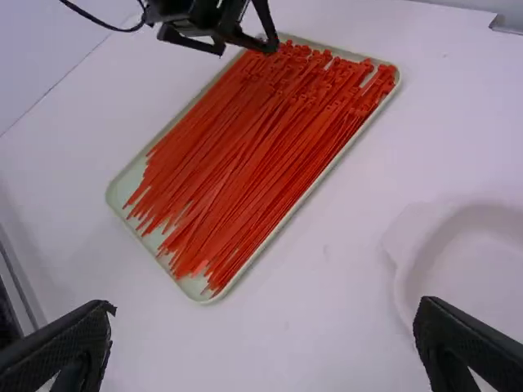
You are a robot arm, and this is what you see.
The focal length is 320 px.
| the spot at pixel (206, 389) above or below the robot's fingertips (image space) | below |
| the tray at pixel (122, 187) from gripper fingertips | 424 mm |
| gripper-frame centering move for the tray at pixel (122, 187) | left 205 mm / down 113 mm |
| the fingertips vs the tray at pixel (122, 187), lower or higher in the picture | lower |
